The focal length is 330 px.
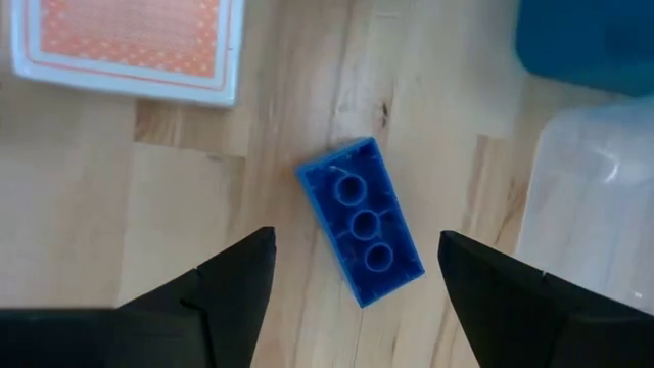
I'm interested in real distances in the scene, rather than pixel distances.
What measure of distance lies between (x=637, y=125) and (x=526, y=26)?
104 millimetres

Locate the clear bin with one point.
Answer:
[592,194]

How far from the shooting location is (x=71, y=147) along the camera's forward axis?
0.411 feet

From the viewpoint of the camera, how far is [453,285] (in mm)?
97

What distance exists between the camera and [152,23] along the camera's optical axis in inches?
4.36

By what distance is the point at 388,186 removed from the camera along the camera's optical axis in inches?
5.38

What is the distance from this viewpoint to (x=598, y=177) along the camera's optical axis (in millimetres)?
194

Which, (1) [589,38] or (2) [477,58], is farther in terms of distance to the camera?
(2) [477,58]

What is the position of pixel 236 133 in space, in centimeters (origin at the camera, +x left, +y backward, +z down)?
(3.8, -14.0, -2.2)

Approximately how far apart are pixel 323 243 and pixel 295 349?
0.054m

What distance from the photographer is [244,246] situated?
0.295ft

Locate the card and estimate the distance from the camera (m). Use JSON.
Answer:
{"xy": [129, 46], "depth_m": 0.110}

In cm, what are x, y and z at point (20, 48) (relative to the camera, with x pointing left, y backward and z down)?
(9.5, -10.2, -4.2)

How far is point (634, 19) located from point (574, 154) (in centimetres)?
9.3

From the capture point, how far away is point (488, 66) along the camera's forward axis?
16.6 centimetres

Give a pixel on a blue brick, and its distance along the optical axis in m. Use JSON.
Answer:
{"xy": [360, 222], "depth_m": 0.137}

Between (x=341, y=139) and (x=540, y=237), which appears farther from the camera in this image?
(x=540, y=237)

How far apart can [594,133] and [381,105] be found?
0.131 m

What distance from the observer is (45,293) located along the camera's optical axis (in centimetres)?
13.0

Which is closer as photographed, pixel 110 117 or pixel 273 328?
pixel 110 117
